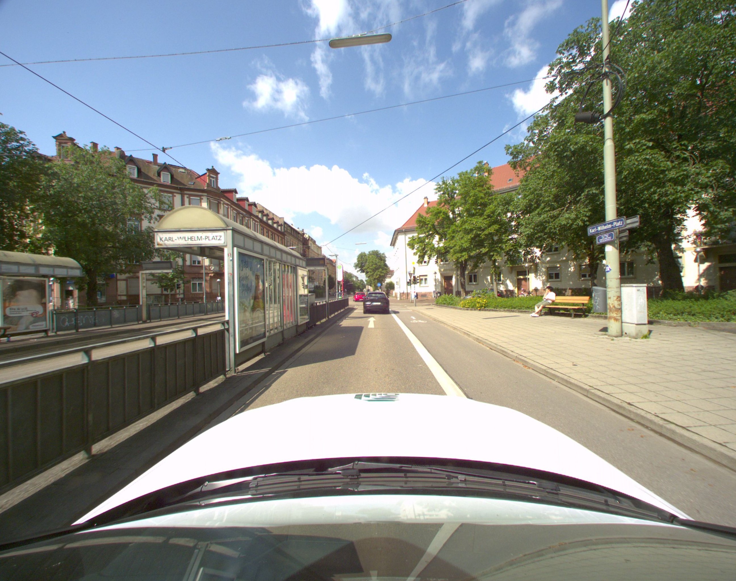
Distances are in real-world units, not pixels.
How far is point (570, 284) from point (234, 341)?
34006 mm

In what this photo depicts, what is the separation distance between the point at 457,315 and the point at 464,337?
584cm

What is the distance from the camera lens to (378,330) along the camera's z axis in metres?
10.5

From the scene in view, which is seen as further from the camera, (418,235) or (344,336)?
(418,235)

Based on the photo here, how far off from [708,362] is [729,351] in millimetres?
1260

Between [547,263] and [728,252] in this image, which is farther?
[547,263]

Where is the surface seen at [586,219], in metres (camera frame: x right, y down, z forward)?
(9.00, -2.89, 11.61)

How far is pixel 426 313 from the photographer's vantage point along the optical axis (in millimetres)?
17581

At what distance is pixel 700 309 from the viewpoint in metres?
8.08

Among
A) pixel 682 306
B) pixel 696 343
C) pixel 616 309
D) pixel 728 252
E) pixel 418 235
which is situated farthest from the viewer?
pixel 418 235

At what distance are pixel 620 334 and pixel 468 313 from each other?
330 inches

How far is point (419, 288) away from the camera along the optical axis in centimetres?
4005

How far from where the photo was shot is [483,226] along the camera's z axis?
19.6 m

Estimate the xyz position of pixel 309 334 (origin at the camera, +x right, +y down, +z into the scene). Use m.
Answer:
(-2.17, 1.53, 9.32)

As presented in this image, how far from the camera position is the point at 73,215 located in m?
17.8

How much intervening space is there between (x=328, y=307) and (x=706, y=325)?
13466mm

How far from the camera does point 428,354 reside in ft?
21.4

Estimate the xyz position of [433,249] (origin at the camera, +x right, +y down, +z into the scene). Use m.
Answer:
(6.90, -4.42, 31.61)

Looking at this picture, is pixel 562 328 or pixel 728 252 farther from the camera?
pixel 728 252

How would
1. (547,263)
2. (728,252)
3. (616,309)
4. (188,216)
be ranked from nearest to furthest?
(188,216) → (616,309) → (728,252) → (547,263)

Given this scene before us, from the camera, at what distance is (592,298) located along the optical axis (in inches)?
301

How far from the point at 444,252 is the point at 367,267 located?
3893 centimetres

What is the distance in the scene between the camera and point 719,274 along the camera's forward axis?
68.2ft
